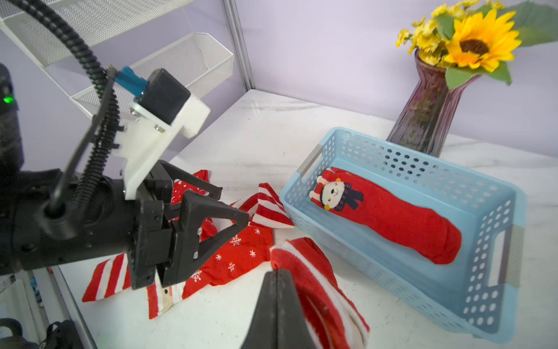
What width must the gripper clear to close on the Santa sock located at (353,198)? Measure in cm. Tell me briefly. Maybe 7.4 cm.
